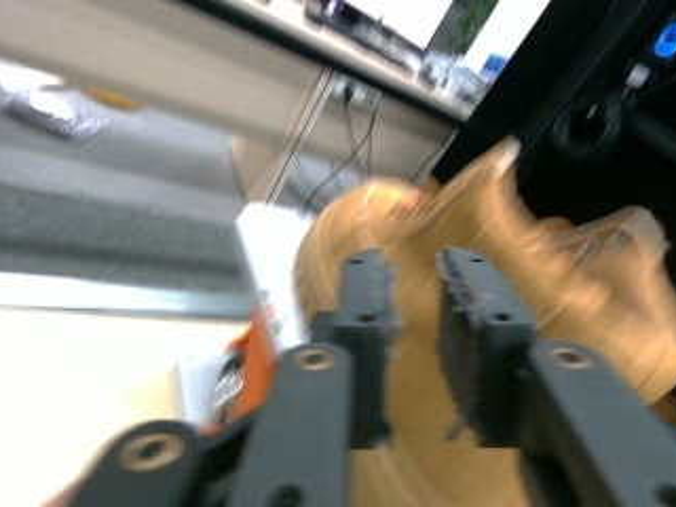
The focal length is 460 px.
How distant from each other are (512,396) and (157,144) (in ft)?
6.546

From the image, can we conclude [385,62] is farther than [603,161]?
Yes

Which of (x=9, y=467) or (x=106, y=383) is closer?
(x=9, y=467)

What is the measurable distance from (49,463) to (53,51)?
1262 mm

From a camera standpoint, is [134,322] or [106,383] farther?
[134,322]

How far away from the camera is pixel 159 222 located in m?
1.520

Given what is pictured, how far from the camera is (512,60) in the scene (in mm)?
1110

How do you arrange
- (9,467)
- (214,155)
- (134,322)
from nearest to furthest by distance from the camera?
(9,467) < (134,322) < (214,155)

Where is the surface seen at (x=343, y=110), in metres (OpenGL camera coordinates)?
(0.020, 0.466, -1.504)

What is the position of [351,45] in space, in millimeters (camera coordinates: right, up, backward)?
(45, 648, -1427)

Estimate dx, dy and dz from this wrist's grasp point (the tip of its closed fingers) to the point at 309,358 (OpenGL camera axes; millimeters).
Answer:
(-23, -8, 41)

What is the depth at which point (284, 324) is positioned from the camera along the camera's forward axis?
0.871ft

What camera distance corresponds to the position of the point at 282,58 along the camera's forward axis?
137.4cm

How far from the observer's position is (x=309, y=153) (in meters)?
1.618

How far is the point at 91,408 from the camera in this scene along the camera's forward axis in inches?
14.05

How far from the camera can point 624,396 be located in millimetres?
57

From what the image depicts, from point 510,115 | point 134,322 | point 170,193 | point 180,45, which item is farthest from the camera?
point 170,193

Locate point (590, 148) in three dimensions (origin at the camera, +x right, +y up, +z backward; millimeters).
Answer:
(575, 239, -997)

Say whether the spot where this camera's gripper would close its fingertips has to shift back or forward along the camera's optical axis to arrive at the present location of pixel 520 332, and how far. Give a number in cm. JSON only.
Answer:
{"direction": "back", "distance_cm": 3.8}

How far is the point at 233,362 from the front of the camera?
1.363 feet

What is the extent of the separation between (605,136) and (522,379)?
1.087 m

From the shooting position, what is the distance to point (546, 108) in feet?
3.491

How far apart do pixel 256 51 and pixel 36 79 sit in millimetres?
1003

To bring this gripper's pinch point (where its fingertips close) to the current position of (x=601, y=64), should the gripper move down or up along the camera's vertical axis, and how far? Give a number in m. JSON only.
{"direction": "up", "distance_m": 0.416}

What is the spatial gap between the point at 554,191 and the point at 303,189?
1.175 meters

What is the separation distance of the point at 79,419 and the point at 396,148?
143.5 centimetres

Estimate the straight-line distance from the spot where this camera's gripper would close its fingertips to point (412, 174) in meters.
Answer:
1.672
